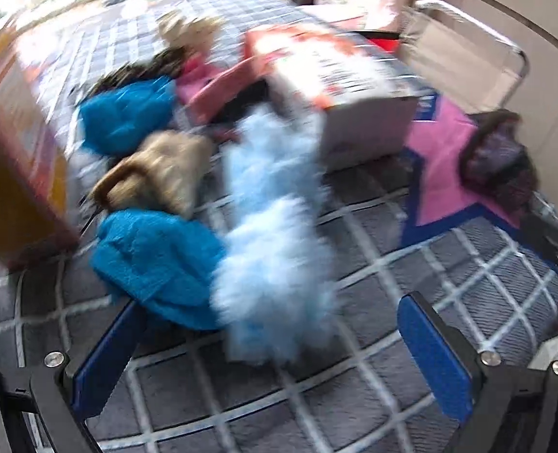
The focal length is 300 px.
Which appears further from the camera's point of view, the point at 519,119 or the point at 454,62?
the point at 454,62

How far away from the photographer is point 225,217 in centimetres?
19.3

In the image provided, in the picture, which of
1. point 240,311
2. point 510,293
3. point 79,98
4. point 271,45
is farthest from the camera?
point 79,98

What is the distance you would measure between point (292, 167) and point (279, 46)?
12.5 cm

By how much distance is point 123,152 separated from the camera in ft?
0.61

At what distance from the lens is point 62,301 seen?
0.15 meters

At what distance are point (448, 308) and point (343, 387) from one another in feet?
0.26

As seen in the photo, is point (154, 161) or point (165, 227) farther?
point (154, 161)

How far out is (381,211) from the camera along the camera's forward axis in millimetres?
197

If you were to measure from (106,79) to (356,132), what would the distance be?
0.791 feet

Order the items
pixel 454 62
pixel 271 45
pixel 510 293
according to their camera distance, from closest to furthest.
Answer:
pixel 510 293, pixel 271 45, pixel 454 62

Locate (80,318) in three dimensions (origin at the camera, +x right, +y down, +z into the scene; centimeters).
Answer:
(-12.2, 5.9, 14.9)

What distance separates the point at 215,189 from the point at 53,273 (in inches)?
5.31

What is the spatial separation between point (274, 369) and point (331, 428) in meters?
0.04

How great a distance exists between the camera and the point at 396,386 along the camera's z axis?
131mm

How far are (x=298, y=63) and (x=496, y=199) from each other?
195mm

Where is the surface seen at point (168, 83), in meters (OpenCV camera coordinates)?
(-0.091, -0.118, 0.215)

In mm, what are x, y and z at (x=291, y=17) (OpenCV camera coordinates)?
(23, -335, 394)

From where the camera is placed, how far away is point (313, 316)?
0.403 feet

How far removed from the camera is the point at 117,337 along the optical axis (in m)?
0.08

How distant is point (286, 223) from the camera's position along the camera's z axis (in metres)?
0.13

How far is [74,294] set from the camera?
0.515 feet

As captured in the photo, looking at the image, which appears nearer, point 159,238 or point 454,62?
point 159,238
